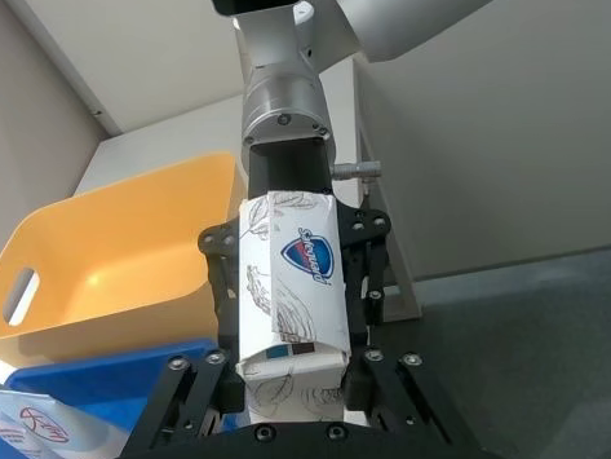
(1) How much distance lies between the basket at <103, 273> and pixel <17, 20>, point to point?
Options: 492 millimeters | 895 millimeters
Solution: 492 millimeters
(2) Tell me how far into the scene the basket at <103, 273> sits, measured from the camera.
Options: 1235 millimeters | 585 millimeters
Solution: 585 millimeters
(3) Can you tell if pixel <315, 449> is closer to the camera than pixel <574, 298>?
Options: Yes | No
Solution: Yes
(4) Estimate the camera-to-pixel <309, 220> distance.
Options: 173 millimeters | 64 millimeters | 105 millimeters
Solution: 173 millimeters
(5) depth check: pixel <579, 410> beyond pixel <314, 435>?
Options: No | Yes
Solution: Yes
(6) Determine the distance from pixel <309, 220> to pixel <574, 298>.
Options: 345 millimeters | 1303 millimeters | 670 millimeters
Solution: 1303 millimeters
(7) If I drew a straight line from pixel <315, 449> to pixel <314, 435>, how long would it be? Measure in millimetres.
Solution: 5 millimeters
